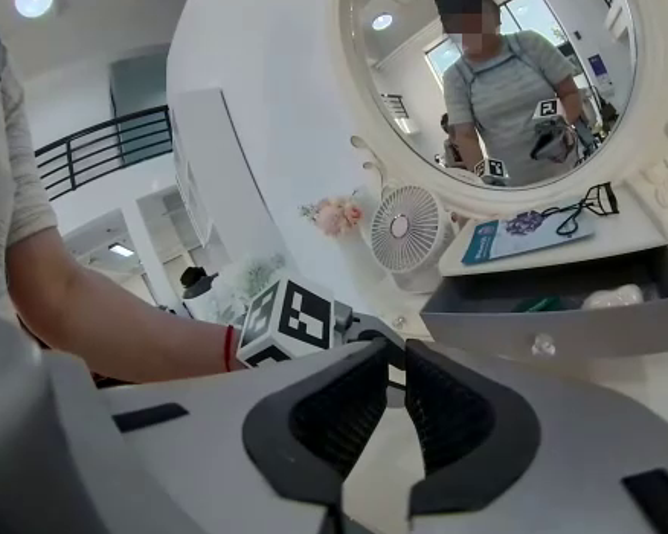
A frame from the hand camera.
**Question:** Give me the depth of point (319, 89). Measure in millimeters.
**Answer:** 507mm

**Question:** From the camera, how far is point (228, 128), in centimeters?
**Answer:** 100.0cm

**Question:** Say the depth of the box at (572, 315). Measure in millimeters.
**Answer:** 111mm

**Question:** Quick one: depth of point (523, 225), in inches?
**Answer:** 8.8in

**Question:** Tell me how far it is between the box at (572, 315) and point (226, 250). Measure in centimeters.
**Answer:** 111.3cm

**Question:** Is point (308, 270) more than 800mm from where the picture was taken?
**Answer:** yep

